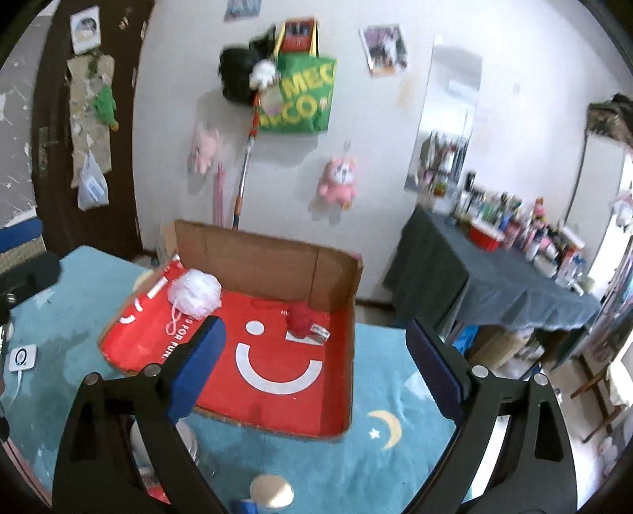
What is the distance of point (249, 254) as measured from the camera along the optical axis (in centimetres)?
42.0

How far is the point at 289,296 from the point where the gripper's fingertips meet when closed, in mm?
329

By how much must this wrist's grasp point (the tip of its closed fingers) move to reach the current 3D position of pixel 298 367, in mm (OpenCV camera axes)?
(-25, 139, 213)

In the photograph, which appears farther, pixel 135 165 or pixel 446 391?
pixel 135 165

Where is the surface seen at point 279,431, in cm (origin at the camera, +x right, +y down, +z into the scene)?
(-3.9, 20.0, 21.7)

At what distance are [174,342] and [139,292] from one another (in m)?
0.10

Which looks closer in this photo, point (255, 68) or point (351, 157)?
point (255, 68)

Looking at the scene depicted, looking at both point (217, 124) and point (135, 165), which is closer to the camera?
point (217, 124)

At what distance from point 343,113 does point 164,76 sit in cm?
111.5

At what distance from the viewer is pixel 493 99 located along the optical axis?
0.83 metres

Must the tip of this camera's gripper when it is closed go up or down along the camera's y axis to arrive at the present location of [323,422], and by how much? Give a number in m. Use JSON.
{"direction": "down", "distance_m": 0.186}

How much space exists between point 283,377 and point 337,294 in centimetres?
17.8

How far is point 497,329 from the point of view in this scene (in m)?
0.96

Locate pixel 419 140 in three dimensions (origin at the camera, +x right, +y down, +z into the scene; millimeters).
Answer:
(521, -554, 1037)

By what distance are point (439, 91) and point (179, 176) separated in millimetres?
1532

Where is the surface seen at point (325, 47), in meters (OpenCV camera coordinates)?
(0.051, -0.990, 0.869)

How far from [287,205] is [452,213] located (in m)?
0.86

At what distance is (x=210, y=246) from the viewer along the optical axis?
422 millimetres

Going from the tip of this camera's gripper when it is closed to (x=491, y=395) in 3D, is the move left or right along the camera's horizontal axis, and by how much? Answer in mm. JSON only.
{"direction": "right", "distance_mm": 52}

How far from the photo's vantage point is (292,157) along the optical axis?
1169 mm

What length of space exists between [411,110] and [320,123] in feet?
1.53

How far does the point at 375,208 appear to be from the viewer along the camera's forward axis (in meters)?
1.24

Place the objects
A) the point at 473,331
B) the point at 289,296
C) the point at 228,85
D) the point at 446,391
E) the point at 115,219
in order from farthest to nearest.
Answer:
the point at 115,219
the point at 473,331
the point at 228,85
the point at 289,296
the point at 446,391

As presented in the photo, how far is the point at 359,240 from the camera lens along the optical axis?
1.34 metres

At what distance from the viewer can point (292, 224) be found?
53.01 inches

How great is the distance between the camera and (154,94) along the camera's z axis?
3.374ft

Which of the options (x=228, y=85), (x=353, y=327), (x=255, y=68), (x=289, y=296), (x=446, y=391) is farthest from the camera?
(x=228, y=85)
